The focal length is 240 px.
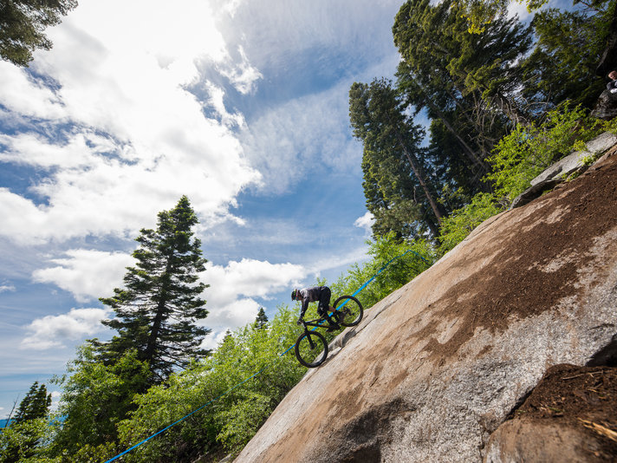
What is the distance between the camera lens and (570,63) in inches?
506

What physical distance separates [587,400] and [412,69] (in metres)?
27.3

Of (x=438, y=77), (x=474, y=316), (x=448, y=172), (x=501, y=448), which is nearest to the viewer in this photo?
(x=501, y=448)

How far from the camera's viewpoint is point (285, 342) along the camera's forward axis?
11624mm

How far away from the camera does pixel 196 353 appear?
73.6ft

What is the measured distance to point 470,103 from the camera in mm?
20193

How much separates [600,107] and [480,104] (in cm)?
610

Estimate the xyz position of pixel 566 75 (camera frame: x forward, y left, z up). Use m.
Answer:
(13.65, -14.67, 8.84)

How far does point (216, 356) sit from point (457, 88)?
2674 cm

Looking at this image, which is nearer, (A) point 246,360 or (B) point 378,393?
(B) point 378,393

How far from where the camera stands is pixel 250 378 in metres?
9.51

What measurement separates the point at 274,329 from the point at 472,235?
9.46 meters

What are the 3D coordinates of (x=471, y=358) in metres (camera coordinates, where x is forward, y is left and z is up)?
(2.74, -1.86, -1.45)

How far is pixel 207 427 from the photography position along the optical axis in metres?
10.1

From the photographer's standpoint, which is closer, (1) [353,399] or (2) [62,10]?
(1) [353,399]

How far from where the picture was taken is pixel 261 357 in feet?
32.1

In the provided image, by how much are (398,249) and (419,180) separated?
1172 centimetres

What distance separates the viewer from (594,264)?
98.9 inches

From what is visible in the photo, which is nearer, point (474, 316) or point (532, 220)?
point (474, 316)

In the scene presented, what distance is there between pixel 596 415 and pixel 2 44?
19.6m

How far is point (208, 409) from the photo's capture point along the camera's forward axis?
10374 millimetres

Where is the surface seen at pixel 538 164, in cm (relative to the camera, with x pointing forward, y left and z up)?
(904, -866, 252)

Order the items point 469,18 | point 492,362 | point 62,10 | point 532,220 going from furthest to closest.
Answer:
point 62,10, point 469,18, point 532,220, point 492,362
